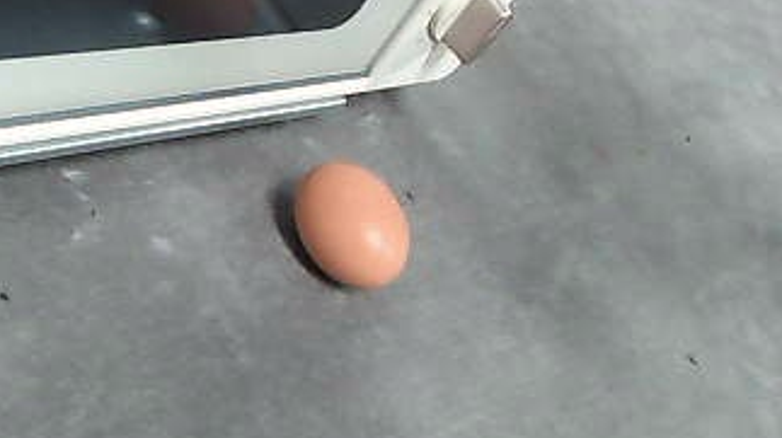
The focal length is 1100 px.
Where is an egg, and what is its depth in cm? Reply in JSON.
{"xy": [349, 219], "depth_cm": 45.2}
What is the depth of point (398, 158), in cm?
54.0
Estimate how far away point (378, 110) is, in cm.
55.6
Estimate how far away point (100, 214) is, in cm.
43.3
